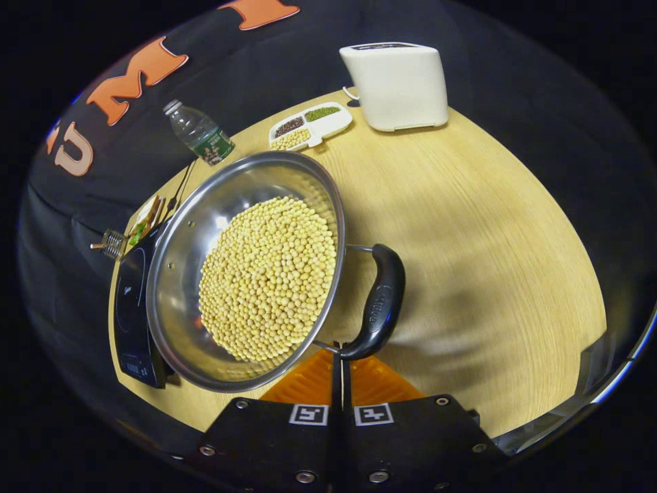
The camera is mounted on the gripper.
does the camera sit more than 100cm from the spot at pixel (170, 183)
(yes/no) no
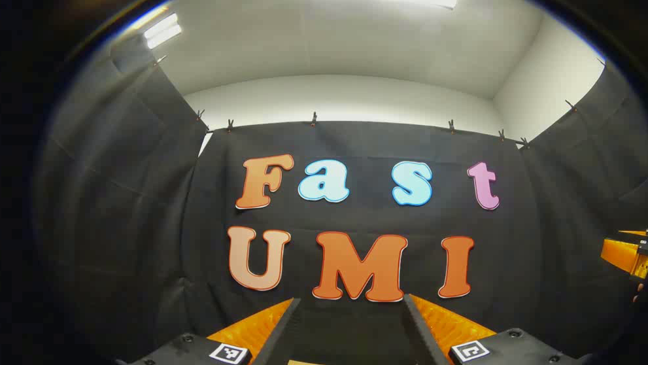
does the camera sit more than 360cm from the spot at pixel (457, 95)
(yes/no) no
